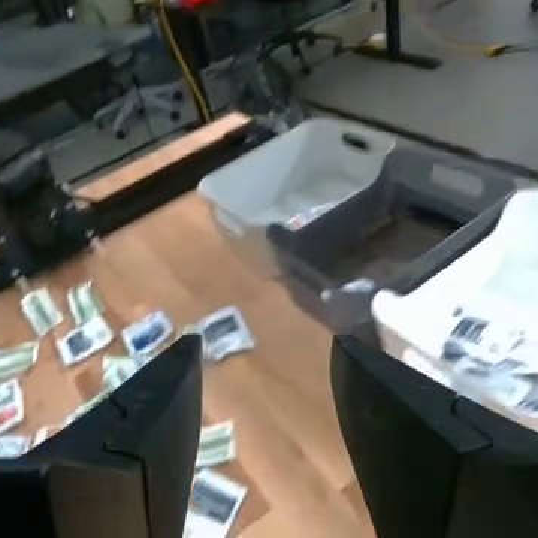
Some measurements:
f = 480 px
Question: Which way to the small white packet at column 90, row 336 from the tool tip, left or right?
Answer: left

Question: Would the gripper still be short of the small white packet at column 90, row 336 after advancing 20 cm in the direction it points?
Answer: yes

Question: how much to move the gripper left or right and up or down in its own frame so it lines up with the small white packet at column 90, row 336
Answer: 15.9 cm left, 19.5 cm down

